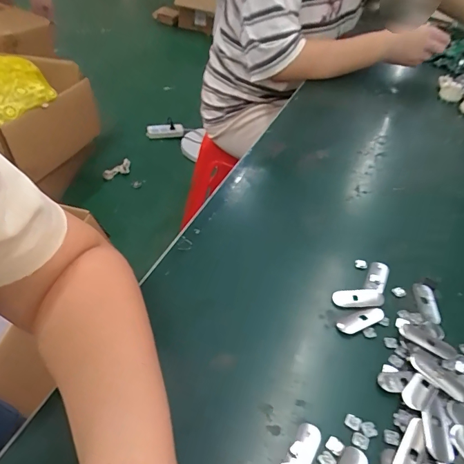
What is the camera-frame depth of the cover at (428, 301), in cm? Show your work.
Edge pixels: (420, 283), (433, 323)
Actual span across the view ≈ 4.4 cm
Apparent span = √((433 - 420)² + (323 - 283)²) = 42 px
Focal length ≈ 390 px
Distance from the camera = focal length × actual span / apparent span = 390 × 4.4 / 42 = 40.9 cm
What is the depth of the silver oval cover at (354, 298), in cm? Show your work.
Edge pixels: (331, 300), (384, 297)
Actual span across the view ≈ 5.3 cm
Apparent span = √((384 - 331)² + (300 - 297)²) = 53 px
Distance from the camera = focal length × actual span / apparent span = 390 × 5.3 / 53 = 39.0 cm
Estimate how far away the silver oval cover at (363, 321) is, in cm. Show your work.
Edge pixels: (338, 330), (383, 310)
Actual span across the view ≈ 4.7 cm
Apparent span = √((383 - 338)² + (330 - 310)²) = 49 px
Distance from the camera = focal length × actual span / apparent span = 390 × 4.7 / 49 = 37.4 cm
